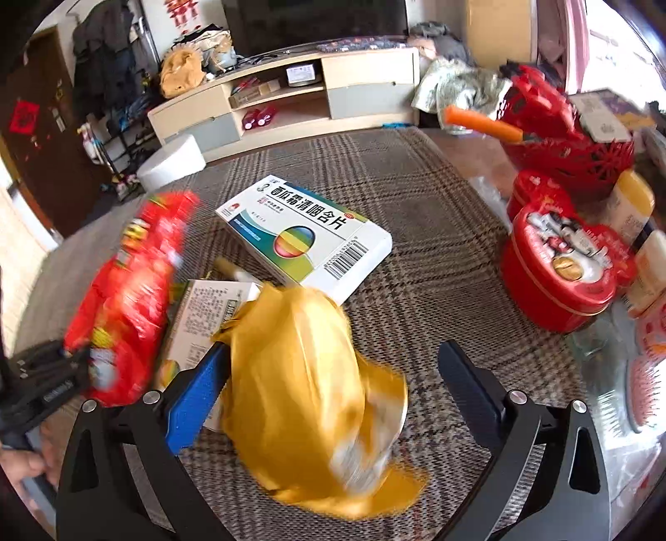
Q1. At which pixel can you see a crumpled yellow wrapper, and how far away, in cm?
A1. (307, 382), 8 centimeters

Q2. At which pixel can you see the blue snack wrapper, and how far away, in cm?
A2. Not in frame

